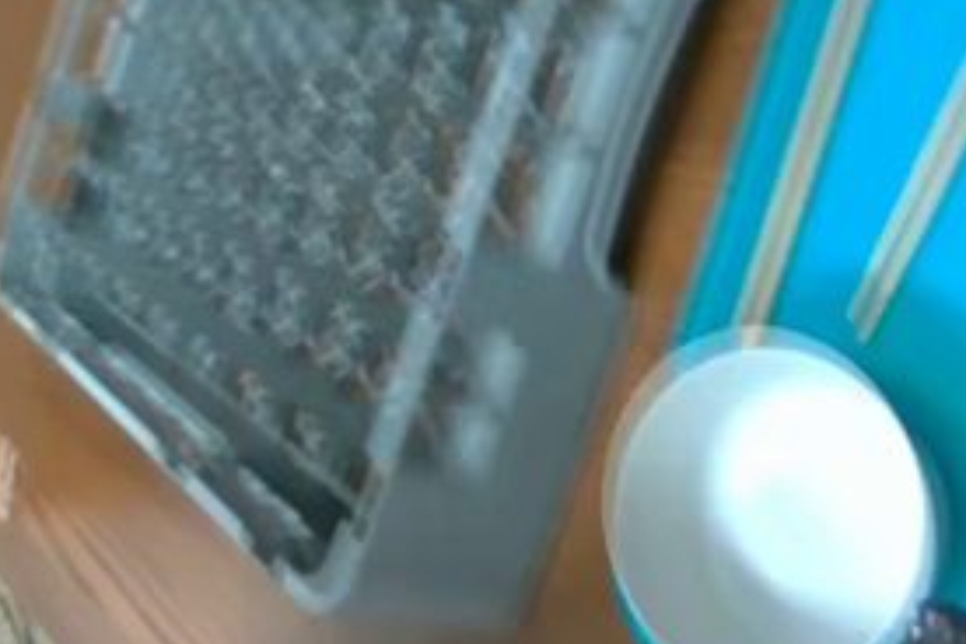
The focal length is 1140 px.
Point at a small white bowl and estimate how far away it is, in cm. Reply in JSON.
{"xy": [775, 530], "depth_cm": 41.7}
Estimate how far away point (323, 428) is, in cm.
62.2
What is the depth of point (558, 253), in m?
0.47
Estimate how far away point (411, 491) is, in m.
0.46
